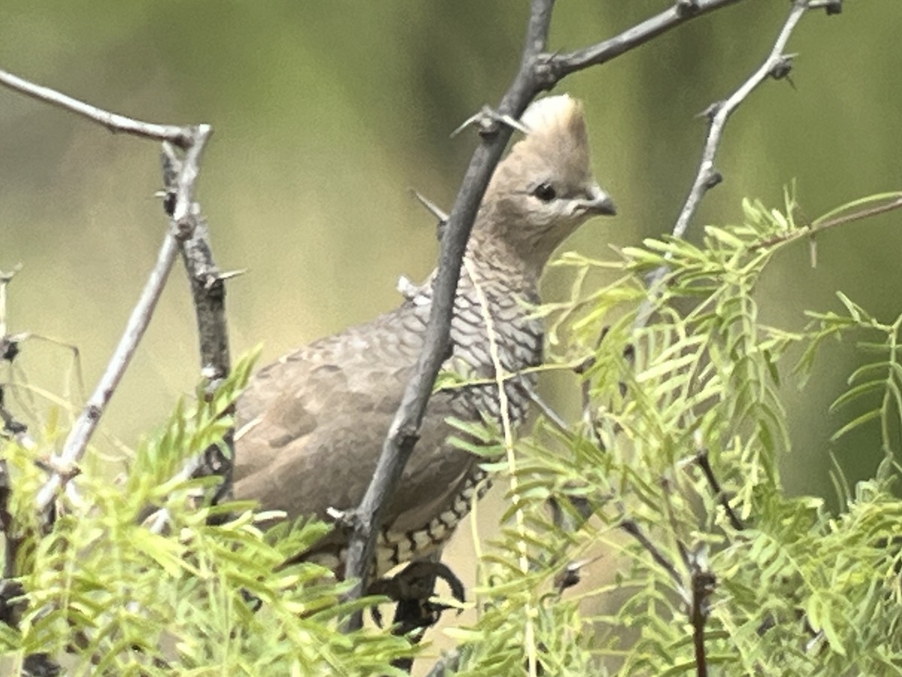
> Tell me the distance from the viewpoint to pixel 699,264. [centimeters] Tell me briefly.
Approximately 74.0 centimeters.
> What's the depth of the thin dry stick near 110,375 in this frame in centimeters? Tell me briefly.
Somewhere near 78.9 centimeters.
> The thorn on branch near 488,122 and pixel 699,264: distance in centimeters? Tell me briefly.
Somewhere around 10.8 centimeters.
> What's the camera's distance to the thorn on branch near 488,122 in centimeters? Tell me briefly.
72.3 centimeters or so.
